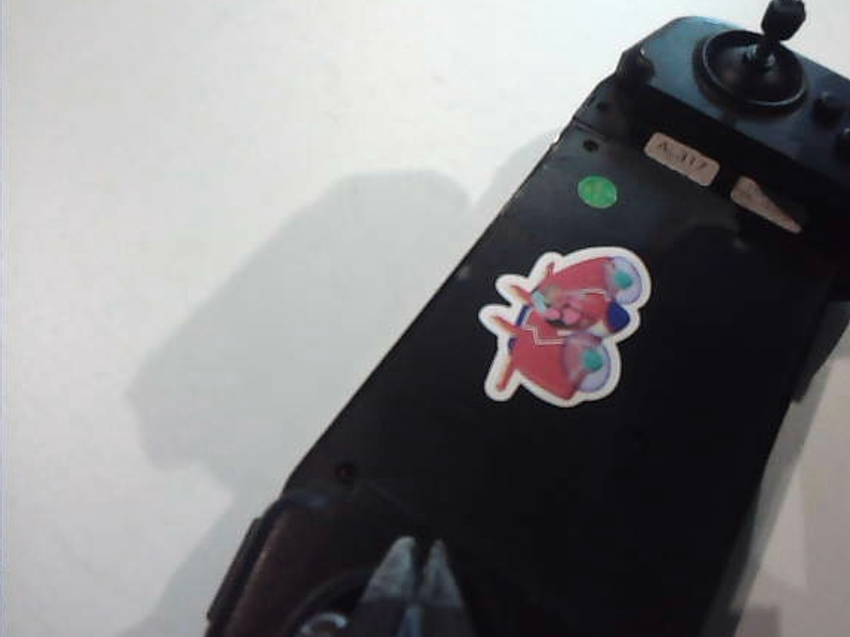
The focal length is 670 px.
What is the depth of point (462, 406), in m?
0.136
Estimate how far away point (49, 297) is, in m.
0.148
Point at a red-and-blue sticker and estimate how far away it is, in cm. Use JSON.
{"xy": [563, 323], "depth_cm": 14.9}
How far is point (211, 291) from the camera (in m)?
0.159
